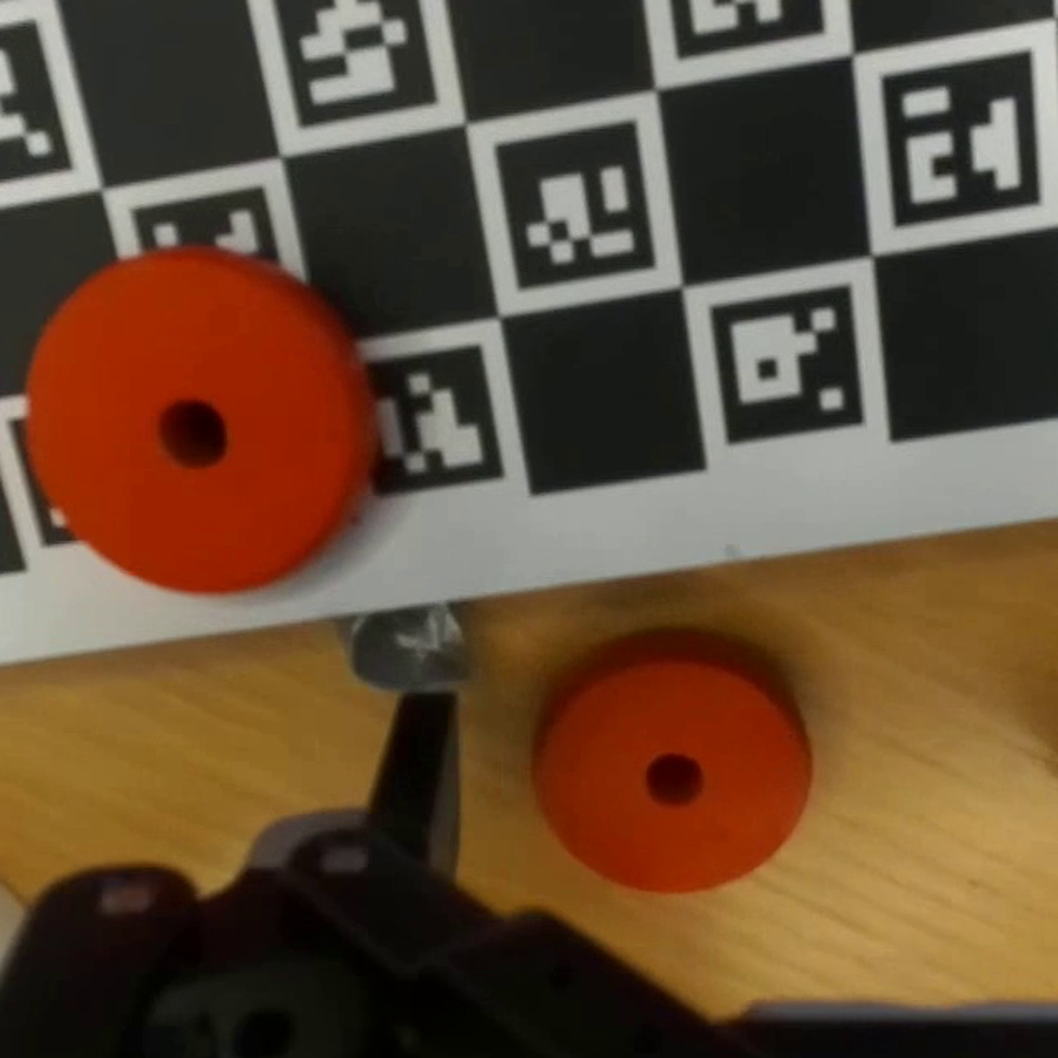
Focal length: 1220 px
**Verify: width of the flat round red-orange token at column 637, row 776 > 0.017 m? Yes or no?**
yes

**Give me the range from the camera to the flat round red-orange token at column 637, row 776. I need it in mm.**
160

